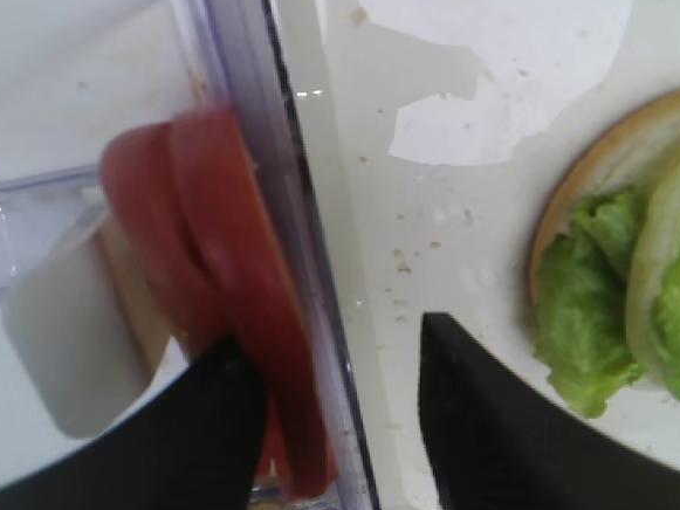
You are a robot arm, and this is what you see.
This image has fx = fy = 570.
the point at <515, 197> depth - 15.8cm
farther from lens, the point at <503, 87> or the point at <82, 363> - the point at <503, 87>
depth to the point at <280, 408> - 11.1cm
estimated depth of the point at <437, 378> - 10.3cm
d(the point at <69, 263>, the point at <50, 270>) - 0.3cm
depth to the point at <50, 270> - 9.7cm
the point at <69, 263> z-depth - 9.9cm
